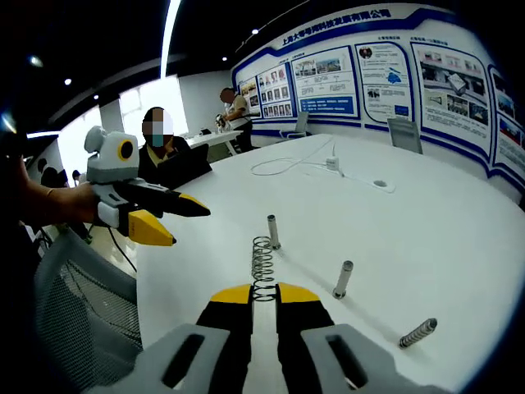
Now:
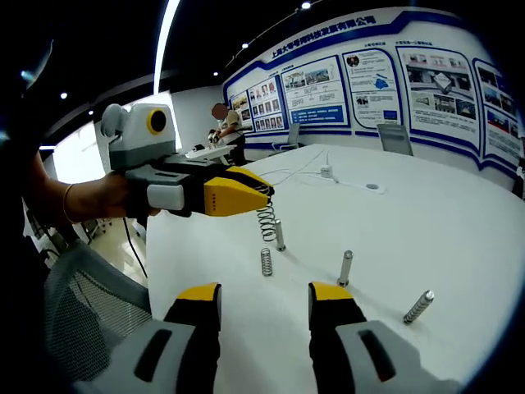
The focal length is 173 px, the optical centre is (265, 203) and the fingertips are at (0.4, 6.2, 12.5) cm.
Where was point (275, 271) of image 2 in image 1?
[266, 271]
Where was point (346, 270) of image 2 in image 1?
[344, 281]
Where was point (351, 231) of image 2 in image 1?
[353, 232]
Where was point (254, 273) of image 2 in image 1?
[244, 272]
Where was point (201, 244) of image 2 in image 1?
[194, 235]
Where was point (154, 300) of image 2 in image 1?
[141, 293]
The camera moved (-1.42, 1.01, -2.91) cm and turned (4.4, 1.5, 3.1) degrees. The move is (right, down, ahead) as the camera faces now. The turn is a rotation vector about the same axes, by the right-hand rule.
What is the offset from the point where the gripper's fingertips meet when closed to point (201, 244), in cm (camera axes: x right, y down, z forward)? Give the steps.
Match in image 1: (194, 235)
Lens distortion: too large to triangulate
Estimated depth: about 34.7 cm
Right of the camera: about -13.8 cm
Down from the camera: about 8.8 cm
From the fingertips = (right, down, depth) - fingertips = (-13.8, 8.8, 34.7) - (0.4, 6.2, 12.5) = (-14.2, 2.6, 22.2) cm
If I closed now, would that point be between the fingertips? no
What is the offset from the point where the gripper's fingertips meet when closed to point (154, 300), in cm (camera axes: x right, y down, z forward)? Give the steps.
Match in image 1: (141, 293)
Lens distortion: too large to triangulate
Estimated depth: about 21.3 cm
Right of the camera: about -18.7 cm
Down from the camera: about 16.3 cm
From the fingertips = (right, down, depth) - fingertips = (-18.7, 16.3, 21.3) - (0.4, 6.2, 12.5) = (-19.1, 10.1, 8.8) cm
If I closed now, would that point be between the fingertips? no
